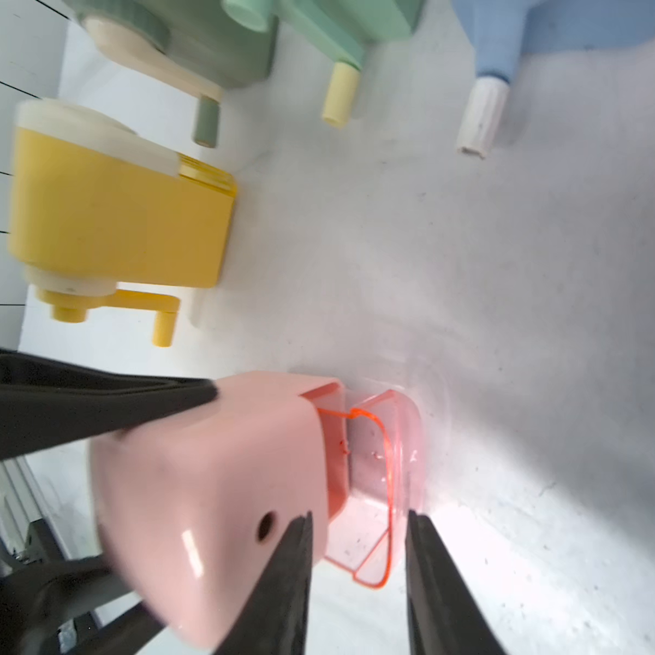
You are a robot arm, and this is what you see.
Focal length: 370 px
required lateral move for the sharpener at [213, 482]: left
